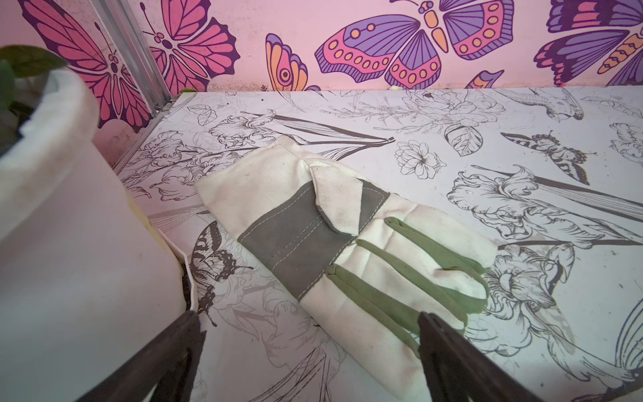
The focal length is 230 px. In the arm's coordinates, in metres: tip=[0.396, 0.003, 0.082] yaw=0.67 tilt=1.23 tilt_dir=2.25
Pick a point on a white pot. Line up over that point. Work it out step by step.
White pot: at (69, 244)
Going straight down, the gripper lands at: (314, 361)
Gap right in the picture ≈ -0.085 m
Gap up in the picture ≈ 0.015 m
Picture right, in the arm's axes = (cos(yaw), sin(yaw)) = (cos(0.67), sin(0.67)) = (0.784, 0.621)
Picture up, in the arm's axes = (-sin(yaw), cos(yaw)) = (-0.621, 0.784)
Move = gap right × picture right + gap up × picture up = -0.085 × (0.784, 0.621) + 0.015 × (-0.621, 0.784) = (-0.076, -0.041) m
Target = tip + move = (0.396, 0.003) + (-0.076, -0.041) = (0.320, -0.038) m
Length of the move = √((-0.076)² + (-0.041)²) = 0.086 m
Lined up before moving (within 0.02 m)? 0.086 ≥ 0.02, so no
